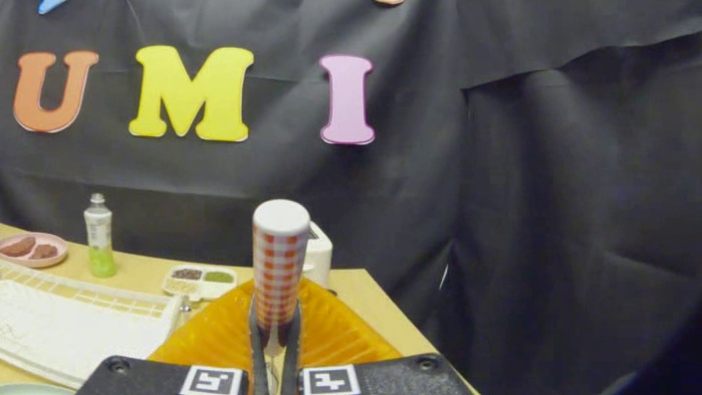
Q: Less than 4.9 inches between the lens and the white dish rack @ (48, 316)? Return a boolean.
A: False
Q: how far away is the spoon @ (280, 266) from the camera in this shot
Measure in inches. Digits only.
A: 3.3
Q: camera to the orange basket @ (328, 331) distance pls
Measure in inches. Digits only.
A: 3.8
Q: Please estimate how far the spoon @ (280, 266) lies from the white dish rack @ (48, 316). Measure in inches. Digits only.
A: 21.3
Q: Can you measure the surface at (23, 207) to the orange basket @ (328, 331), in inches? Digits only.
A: 42.9
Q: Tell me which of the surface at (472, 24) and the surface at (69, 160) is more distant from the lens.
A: surface at (472, 24)
